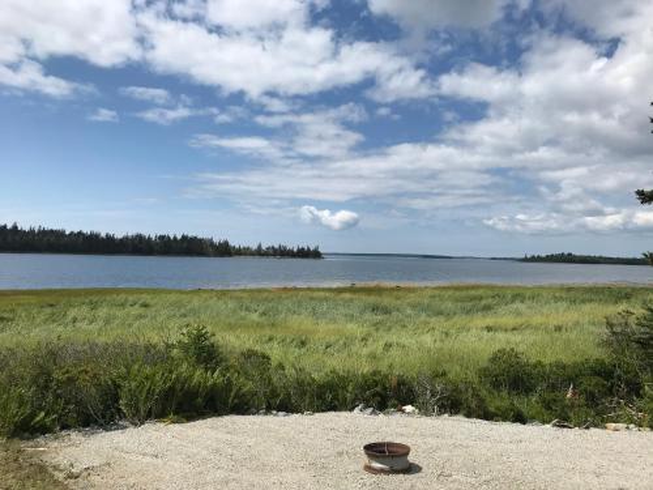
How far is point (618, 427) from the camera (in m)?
8.289
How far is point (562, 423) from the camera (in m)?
8.453
